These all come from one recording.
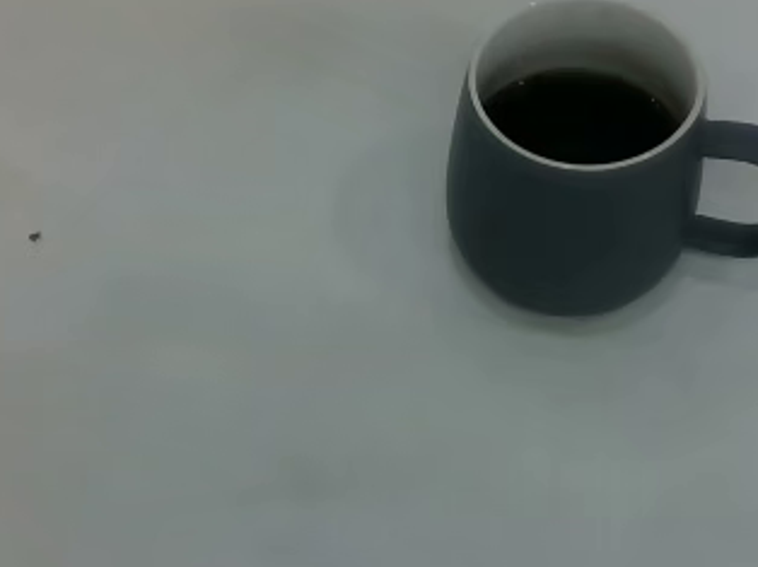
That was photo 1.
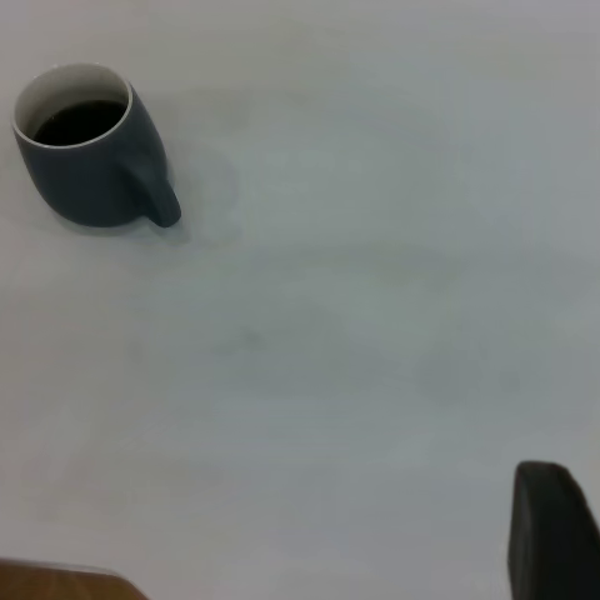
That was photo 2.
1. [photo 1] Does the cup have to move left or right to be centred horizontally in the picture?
left
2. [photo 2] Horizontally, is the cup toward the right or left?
left
